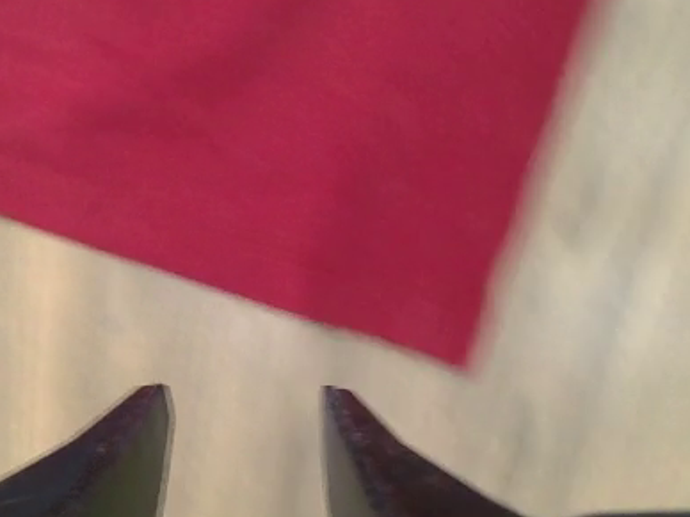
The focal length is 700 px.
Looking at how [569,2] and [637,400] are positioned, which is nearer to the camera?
[569,2]

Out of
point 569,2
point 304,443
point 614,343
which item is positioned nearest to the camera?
point 569,2

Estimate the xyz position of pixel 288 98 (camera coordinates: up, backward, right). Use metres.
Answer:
(0.051, -0.230, -0.019)

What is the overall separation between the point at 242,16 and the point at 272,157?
0.045m

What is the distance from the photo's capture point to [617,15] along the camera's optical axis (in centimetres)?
21.3

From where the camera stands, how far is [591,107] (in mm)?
219

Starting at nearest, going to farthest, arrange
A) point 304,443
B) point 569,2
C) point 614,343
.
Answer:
point 569,2 → point 614,343 → point 304,443

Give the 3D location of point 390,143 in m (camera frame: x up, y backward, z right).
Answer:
(0.036, -0.229, 0.014)

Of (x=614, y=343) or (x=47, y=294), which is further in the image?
(x=47, y=294)

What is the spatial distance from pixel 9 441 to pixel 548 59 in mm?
253

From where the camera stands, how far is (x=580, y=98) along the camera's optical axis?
0.219 meters

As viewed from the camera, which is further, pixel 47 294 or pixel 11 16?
pixel 47 294

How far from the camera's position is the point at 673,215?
22.3 centimetres

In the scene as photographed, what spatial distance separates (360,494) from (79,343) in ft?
0.681

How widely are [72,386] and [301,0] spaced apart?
0.554 feet

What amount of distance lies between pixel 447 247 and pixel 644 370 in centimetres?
7.6

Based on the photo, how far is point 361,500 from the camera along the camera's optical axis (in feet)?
0.276

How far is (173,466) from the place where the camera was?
0.271 m

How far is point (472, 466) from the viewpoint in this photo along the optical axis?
0.828 feet

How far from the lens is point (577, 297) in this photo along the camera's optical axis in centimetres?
23.3

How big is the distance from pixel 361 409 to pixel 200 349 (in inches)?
5.68

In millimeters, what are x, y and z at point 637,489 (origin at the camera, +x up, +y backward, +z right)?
(-81, -245, 101)

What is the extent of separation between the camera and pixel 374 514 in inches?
3.08
